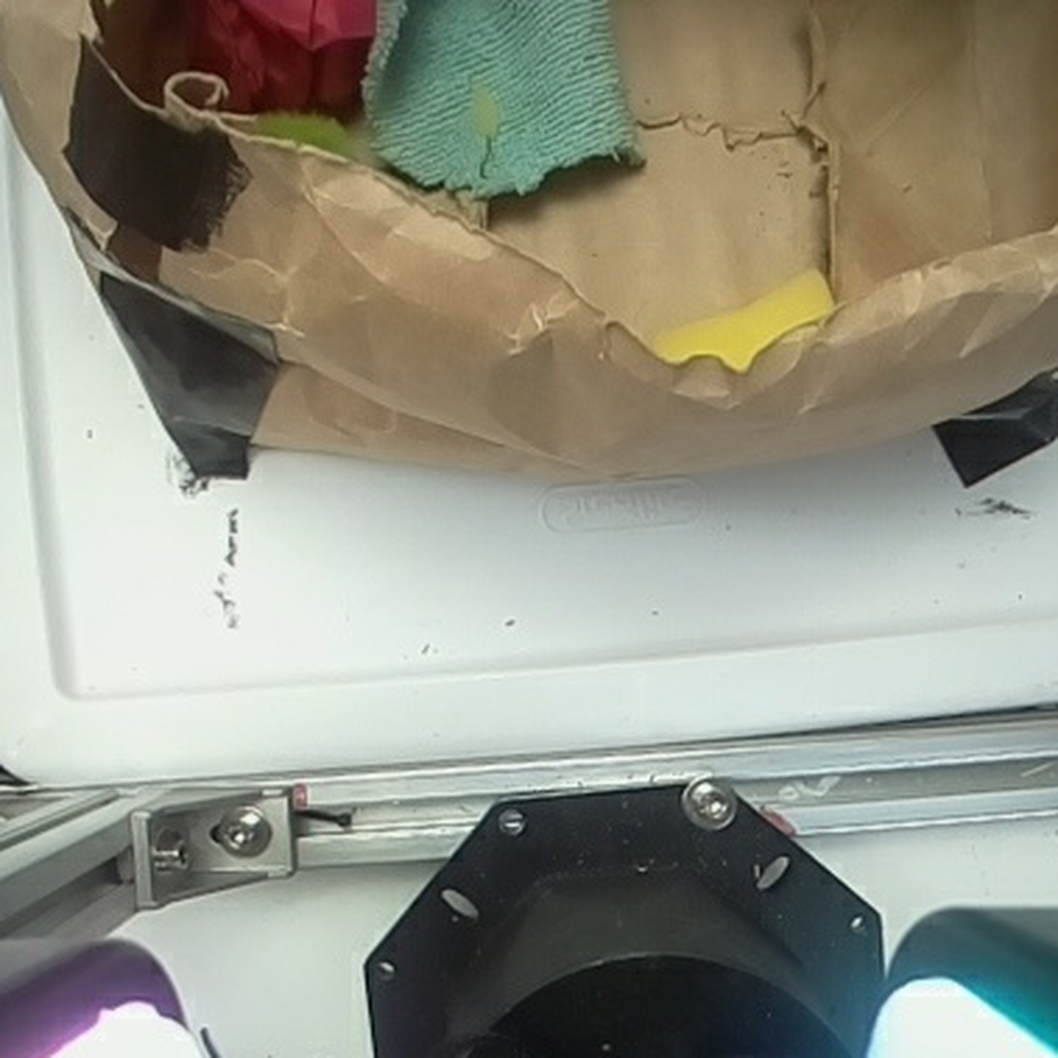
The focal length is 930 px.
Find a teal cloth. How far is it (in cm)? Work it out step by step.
Pixel: (495, 90)
Edges: (364, 96), (623, 96)
Apparent size = 623 - 364 = 259 px
Real size ≈ 7.3 cm
Depth = focal length * real size / apparent size = 930 * 7.3 / 259 = 26.2 cm
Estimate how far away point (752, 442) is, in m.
0.17
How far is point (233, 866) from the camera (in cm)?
28.4
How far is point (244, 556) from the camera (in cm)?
29.4
